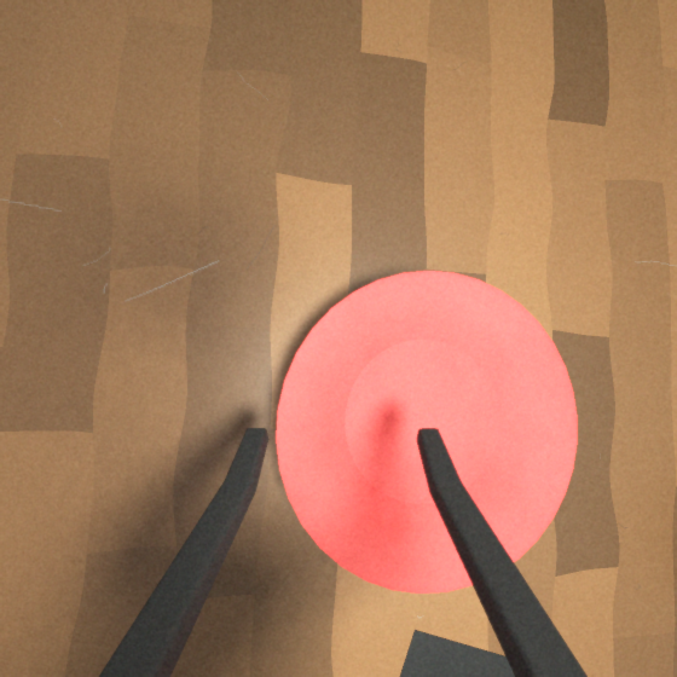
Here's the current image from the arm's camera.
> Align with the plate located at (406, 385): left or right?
Right
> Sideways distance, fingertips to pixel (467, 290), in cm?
7 cm right
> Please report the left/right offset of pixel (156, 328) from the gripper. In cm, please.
10 cm left
